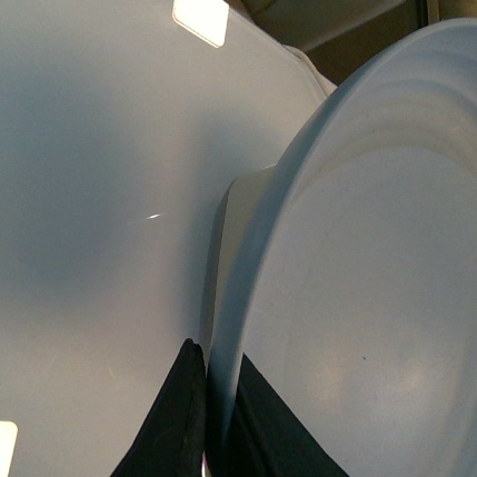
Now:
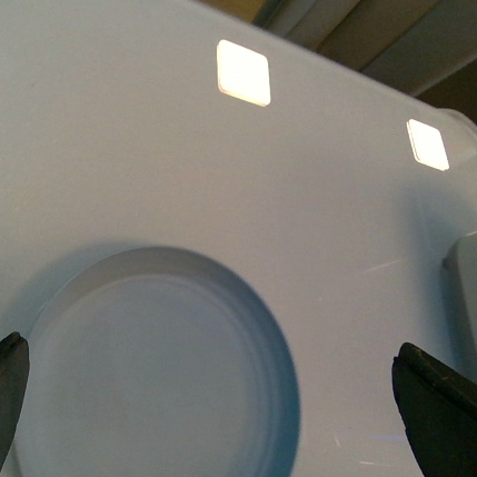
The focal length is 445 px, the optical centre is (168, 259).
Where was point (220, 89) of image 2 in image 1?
out of view
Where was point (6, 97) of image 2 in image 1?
out of view
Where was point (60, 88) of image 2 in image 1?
out of view
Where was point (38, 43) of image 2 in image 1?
out of view
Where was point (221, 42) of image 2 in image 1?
out of view
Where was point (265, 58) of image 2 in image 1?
out of view
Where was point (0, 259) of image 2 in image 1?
out of view
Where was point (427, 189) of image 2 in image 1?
[234, 117]
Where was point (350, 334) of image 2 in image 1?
[66, 238]
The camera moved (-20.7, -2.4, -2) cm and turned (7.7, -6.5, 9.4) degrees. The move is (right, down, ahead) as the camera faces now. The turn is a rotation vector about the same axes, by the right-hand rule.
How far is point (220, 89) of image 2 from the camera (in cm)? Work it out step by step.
In image 1: out of view, so can't triangulate
Depth by eye ≈ 42.6 cm
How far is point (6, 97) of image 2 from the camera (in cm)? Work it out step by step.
In image 1: out of view, so can't triangulate
Depth by eye ≈ 31.9 cm
